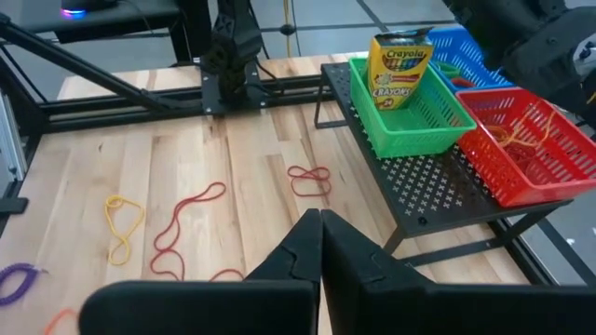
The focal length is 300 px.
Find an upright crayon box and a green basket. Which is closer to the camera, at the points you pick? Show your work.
Upright crayon box: at (399, 60), depth: about 37.0 cm
Green basket: at (419, 112), depth: about 42.1 cm
Comparison: 37.0 < 42.1
Closer to the camera: upright crayon box
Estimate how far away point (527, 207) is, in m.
0.334
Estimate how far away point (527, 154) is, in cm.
38.3
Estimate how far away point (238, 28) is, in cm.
49.7
